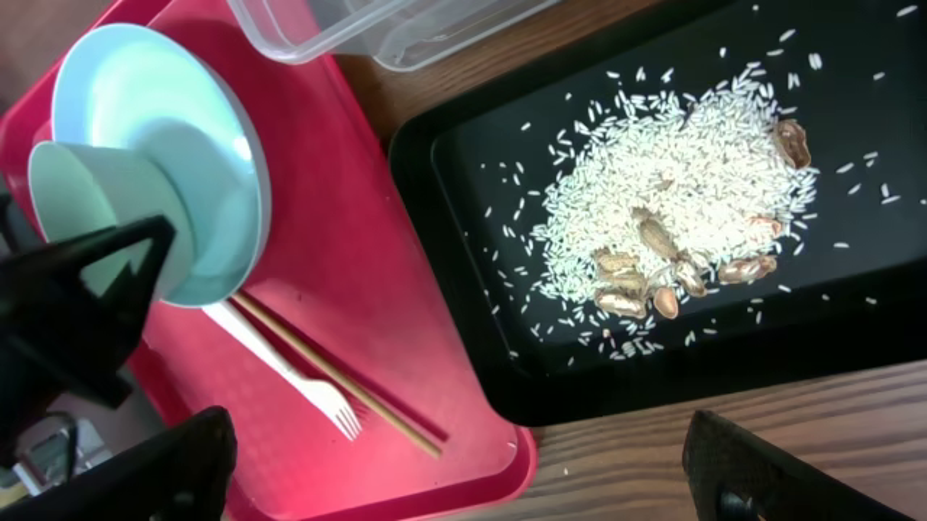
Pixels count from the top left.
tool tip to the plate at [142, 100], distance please 13.4in, roughly.
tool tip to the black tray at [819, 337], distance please 9.5in, roughly.
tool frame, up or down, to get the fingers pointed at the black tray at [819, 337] It's down in the gripper's frame.
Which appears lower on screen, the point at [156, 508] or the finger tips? In the frame, the point at [156, 508] appears lower than the finger tips.
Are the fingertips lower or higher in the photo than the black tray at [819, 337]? The fingertips are lower in the photo.
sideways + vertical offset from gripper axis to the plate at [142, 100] It's 8.5in to the left and 1.5in up.
